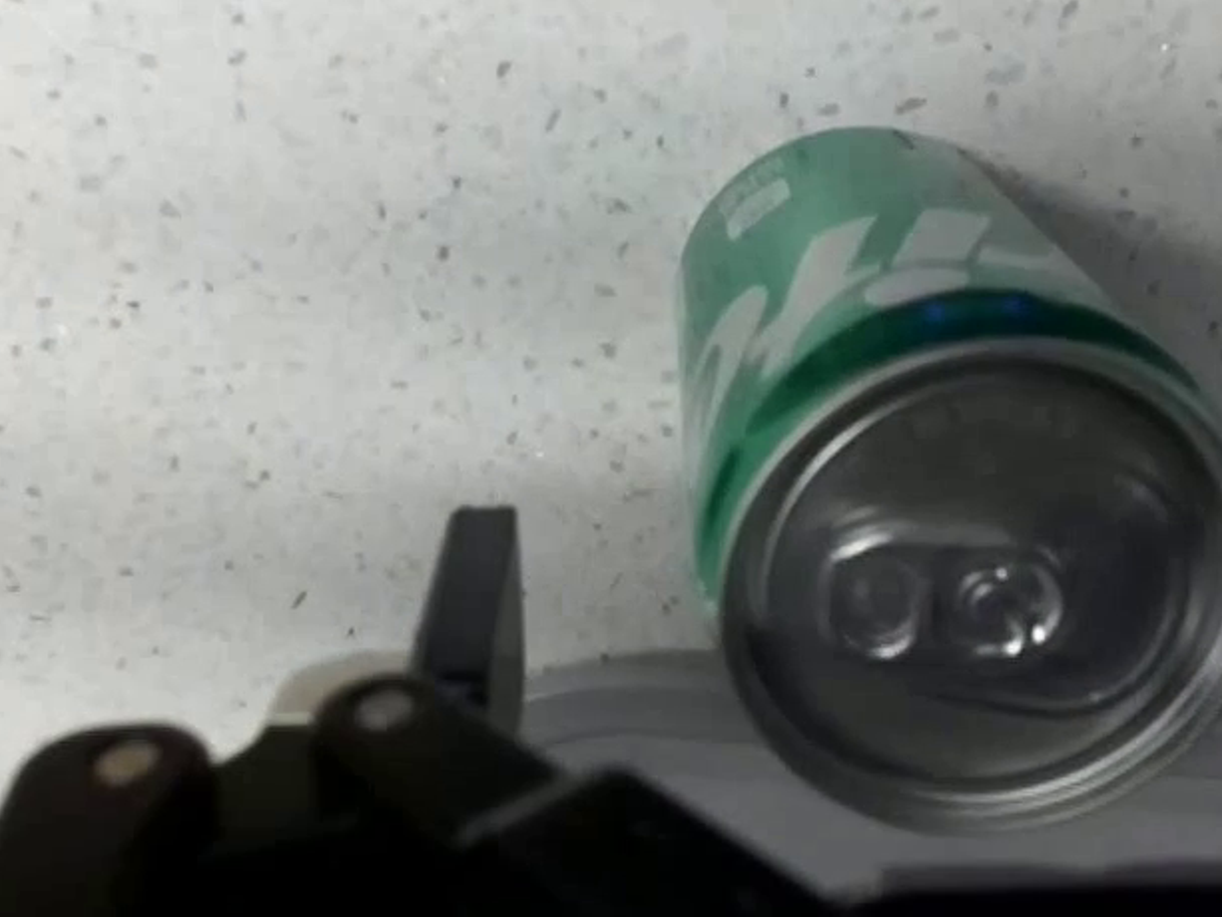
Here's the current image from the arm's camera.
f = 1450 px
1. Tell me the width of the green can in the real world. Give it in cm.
Around 4.9 cm.
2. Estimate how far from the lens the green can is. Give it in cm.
Around 13.9 cm.
